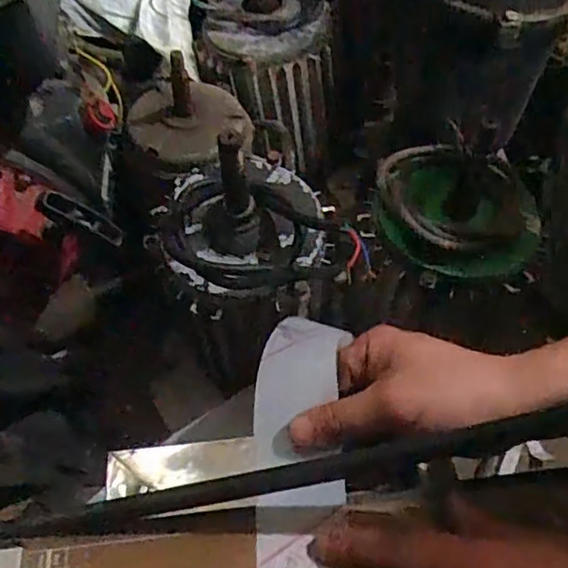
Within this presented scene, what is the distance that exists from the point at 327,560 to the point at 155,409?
30.2 centimetres

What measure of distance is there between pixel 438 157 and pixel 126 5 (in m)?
0.34

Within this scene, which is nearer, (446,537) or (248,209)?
(446,537)

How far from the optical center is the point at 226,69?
0.60m

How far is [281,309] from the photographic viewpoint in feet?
1.46

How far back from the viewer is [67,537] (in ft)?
1.07

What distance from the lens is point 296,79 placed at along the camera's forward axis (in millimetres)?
614

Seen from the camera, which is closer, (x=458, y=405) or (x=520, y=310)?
(x=458, y=405)

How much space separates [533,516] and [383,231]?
227 mm

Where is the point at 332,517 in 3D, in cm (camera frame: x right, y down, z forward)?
(2.7, 12.9, 33.1)

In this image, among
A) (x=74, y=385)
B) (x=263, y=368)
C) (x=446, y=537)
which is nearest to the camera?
(x=446, y=537)

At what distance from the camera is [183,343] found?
0.59m

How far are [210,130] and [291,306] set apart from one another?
205 millimetres

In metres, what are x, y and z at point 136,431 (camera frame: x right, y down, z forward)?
(-0.138, 0.138, 0.563)

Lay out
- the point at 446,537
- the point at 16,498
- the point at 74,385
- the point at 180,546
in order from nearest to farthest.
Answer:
the point at 446,537, the point at 180,546, the point at 16,498, the point at 74,385

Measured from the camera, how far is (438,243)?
1.442ft

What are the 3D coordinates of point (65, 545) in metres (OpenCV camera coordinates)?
(-0.118, 0.141, 0.323)

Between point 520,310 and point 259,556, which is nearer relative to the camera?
point 259,556

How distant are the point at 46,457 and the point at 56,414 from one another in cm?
3.8

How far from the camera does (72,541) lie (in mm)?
326

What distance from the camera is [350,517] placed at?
330 millimetres

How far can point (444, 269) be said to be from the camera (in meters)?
0.45

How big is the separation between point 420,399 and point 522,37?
316mm
